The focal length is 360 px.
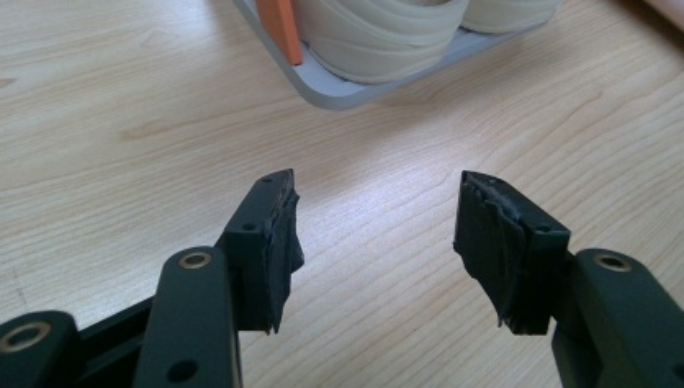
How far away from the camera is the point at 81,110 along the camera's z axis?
176 mm

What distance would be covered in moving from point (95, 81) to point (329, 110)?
126mm

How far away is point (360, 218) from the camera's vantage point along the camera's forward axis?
18.1 centimetres

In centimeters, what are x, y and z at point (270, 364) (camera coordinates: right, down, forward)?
(-2.9, 7.0, 14.5)

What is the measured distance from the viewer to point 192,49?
206 millimetres

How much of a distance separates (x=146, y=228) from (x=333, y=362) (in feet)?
0.33

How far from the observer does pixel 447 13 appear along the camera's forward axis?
0.572ft

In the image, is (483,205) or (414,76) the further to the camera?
(414,76)

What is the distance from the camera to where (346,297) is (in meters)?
0.16

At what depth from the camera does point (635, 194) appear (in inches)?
8.92

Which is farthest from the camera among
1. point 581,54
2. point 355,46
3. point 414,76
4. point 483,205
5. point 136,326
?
point 581,54

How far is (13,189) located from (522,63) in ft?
1.03

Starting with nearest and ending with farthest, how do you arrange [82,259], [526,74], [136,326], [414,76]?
1. [136,326]
2. [82,259]
3. [414,76]
4. [526,74]

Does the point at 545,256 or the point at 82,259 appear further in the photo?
the point at 82,259

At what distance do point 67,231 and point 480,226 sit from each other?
0.17 metres

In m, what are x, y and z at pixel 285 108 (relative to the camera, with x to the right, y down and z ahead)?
(-0.032, -0.048, 0.201)

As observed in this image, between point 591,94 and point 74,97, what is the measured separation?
333 mm

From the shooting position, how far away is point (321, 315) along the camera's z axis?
0.515 ft

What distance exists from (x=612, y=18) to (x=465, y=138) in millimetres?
225

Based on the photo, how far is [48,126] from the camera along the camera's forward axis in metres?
0.17

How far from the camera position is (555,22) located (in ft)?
0.96

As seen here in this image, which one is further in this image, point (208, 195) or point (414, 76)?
point (414, 76)

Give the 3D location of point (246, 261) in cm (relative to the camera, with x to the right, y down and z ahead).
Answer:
(-2.0, 1.4, 7.5)
